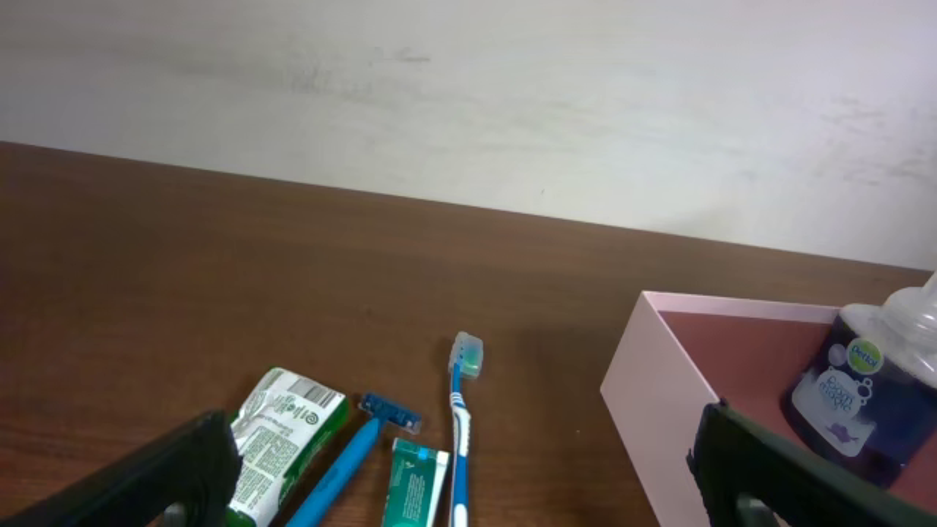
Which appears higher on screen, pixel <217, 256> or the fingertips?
Pixel <217, 256> is higher in the photo.
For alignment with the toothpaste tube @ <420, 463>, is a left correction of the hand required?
yes
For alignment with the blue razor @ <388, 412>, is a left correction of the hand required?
yes
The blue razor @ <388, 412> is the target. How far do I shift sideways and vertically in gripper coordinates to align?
The in-plane displacement from the gripper axis to the blue razor @ <388, 412> amounts to 51 mm left and 143 mm down.
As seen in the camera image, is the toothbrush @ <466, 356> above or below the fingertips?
The toothbrush @ <466, 356> appears above the fingertips in the camera image.
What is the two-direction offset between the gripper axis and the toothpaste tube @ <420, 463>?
The sideways and vertical offset from the gripper's axis to the toothpaste tube @ <420, 463> is 28 mm left and 149 mm down.
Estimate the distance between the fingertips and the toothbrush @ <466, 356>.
Around 260 mm, I'd say.
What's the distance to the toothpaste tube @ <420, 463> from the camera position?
The camera is 271 mm from the toothpaste tube @ <420, 463>.
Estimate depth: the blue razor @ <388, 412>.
Roughly 299 mm from the viewpoint.
